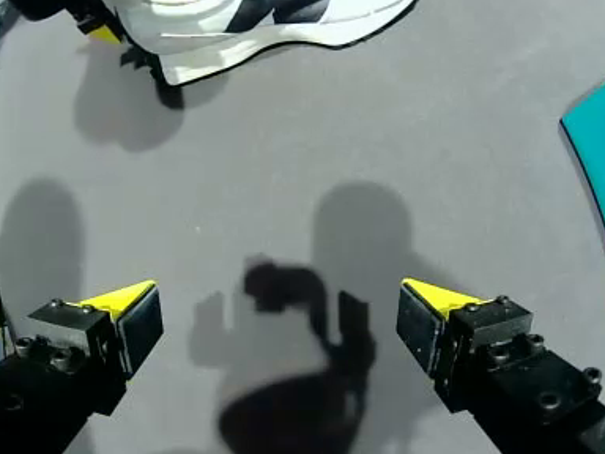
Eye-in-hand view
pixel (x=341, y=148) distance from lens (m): 0.255
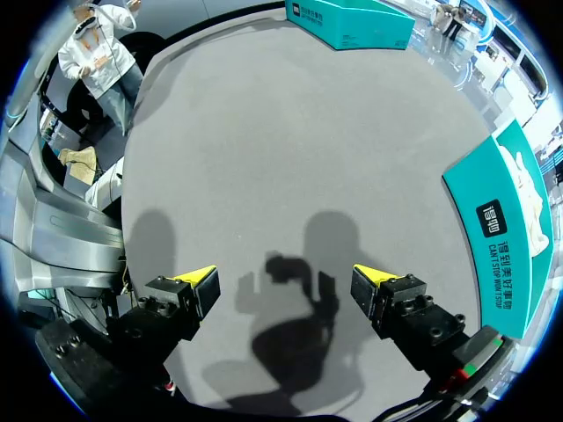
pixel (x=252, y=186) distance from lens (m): 0.271
